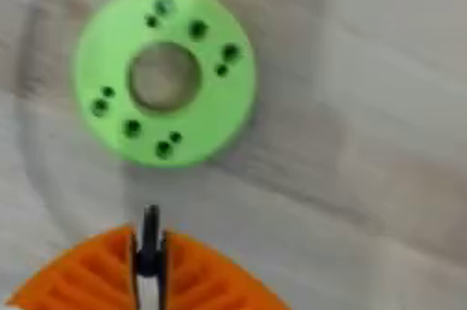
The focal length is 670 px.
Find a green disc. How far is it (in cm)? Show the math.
Location: (155, 15)
Endpoints: (74, 75), (255, 75)
Span in the image = 255 − 74 = 181 px
Real span ≈ 8.6 cm
Distance = focal length × real span ÷ span in the image = 670 × 8.6 ÷ 181 = 31.8 cm
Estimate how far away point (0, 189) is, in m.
0.37
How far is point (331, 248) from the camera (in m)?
0.38
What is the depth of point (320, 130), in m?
0.35
